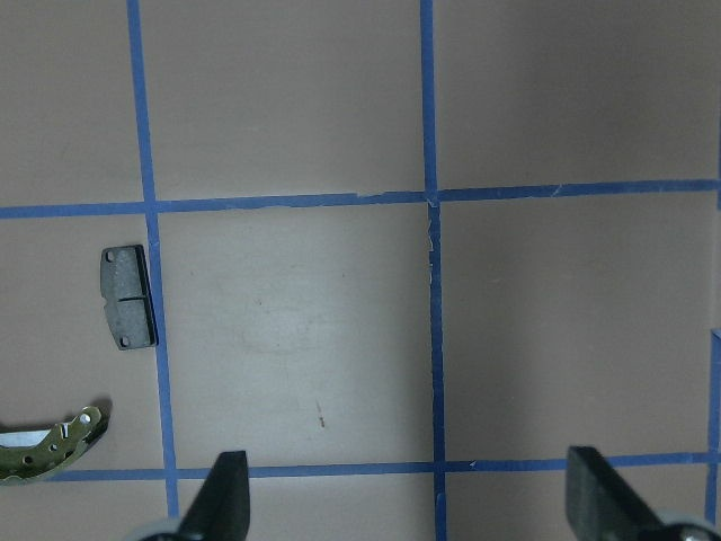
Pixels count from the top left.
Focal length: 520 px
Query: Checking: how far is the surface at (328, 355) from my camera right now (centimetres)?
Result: Maybe 45.9 centimetres.
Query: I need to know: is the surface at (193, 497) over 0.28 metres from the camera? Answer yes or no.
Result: yes
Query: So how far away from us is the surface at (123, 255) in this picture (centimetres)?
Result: About 44.2 centimetres.
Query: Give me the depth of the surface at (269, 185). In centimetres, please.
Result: That's 44.4 centimetres.
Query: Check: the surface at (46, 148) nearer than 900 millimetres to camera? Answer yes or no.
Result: yes
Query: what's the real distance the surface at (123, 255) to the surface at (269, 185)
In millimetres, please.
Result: Around 137 millimetres.
